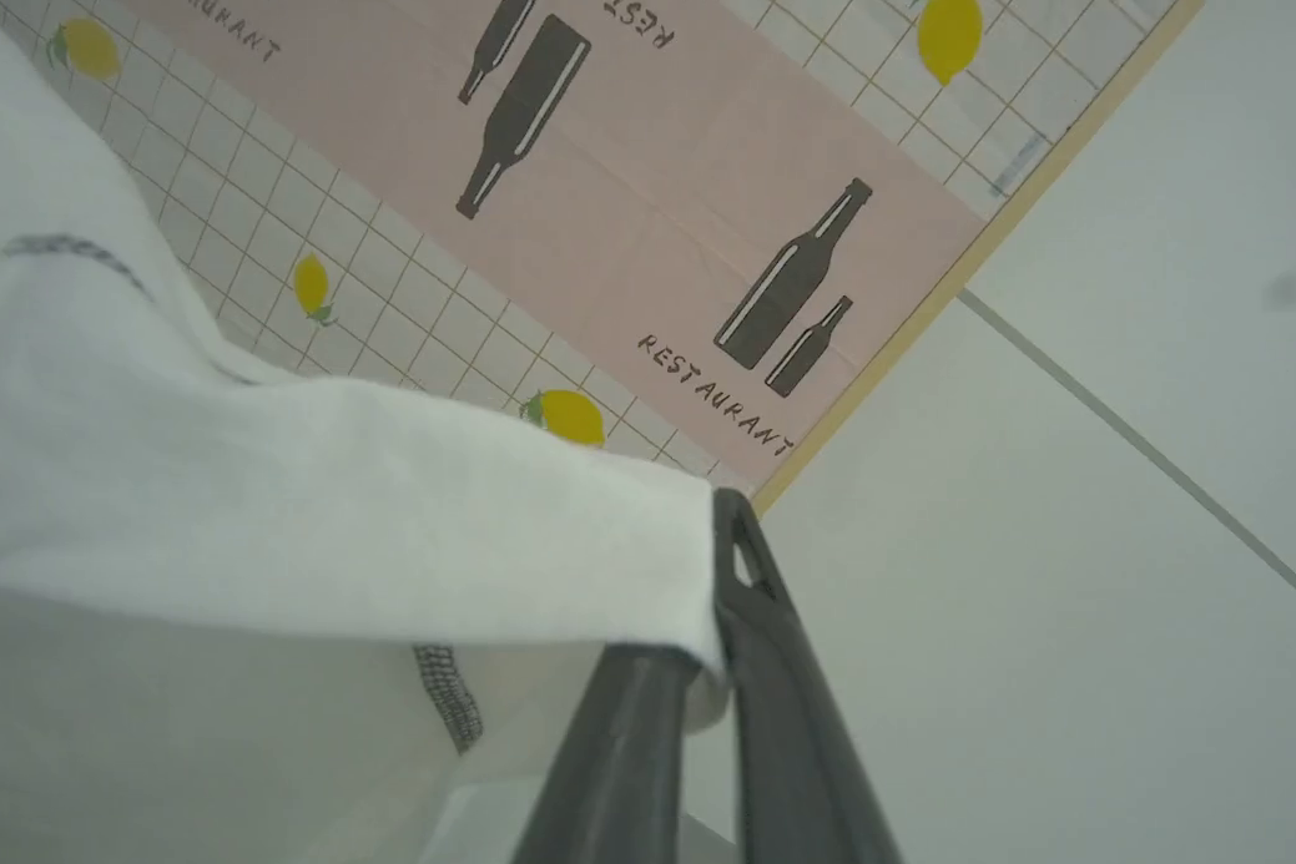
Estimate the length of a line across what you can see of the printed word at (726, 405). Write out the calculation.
Real size ≈ 17.0 cm
Opposite edges: (642, 339), (785, 451)
Apparent size = √((785 − 642)² + (451 − 339)²) = 182 px
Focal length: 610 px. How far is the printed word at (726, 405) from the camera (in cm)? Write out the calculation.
Depth = focal length × real size / apparent size = 610 × 17.0 / 182 = 57.0 cm
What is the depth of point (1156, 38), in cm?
46.3
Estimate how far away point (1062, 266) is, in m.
0.669
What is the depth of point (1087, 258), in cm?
66.4
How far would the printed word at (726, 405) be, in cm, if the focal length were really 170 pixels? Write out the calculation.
Depth = focal length × real size / apparent size = 170 × 17.0 / 182 = 15.9 cm
